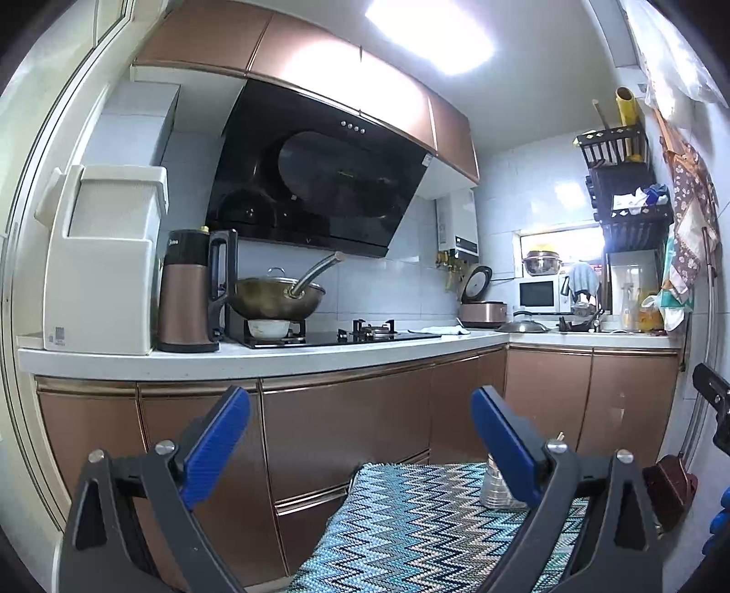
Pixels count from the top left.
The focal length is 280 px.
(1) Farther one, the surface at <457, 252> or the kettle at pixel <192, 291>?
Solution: The farther one is the surface at <457, 252>.
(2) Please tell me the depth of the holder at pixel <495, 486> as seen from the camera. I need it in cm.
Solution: Its depth is about 44.9cm.
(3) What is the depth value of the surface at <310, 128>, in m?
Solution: Maybe 0.843m.
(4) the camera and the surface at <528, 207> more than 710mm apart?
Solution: yes
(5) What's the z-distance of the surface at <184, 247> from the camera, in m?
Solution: It's roughly 0.492m from the lens.
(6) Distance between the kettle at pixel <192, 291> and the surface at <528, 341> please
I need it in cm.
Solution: Just about 132.3cm.
